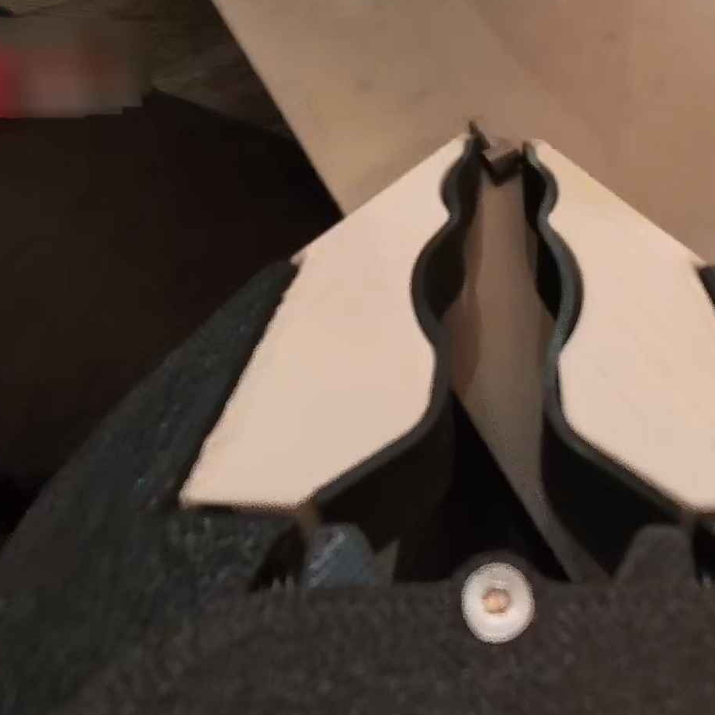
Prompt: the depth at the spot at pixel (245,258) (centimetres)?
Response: 29.9 cm.

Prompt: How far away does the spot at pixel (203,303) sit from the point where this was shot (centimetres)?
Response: 29.6 cm.

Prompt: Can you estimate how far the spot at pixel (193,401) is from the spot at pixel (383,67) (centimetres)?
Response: 10.5 cm.

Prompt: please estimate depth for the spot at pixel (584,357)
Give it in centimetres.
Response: 7.8 cm.

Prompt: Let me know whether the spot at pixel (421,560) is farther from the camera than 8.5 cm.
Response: Yes.

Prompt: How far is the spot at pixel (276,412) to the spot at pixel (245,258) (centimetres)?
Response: 22.8 cm.

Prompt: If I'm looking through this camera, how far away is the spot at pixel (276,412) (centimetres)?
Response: 8.0 cm.

